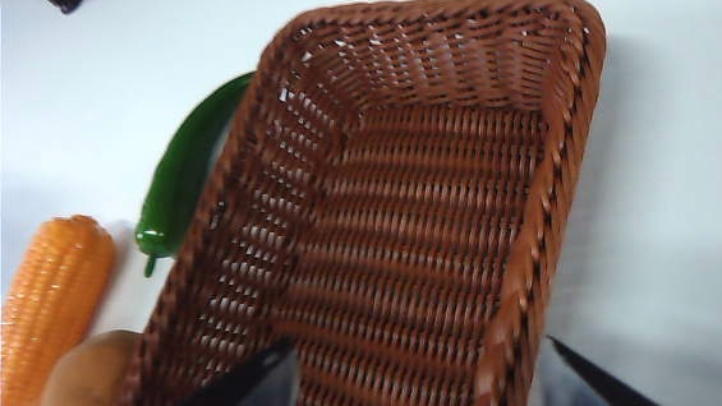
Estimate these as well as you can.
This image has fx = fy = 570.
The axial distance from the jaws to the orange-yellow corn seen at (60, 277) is 24 cm.
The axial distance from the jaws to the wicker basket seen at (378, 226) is 20 cm.
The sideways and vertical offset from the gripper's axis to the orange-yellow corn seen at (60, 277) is 23 cm to the left and 9 cm down.
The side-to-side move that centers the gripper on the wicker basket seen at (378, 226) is 2 cm to the left.
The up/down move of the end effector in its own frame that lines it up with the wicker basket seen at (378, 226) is 4 cm down.
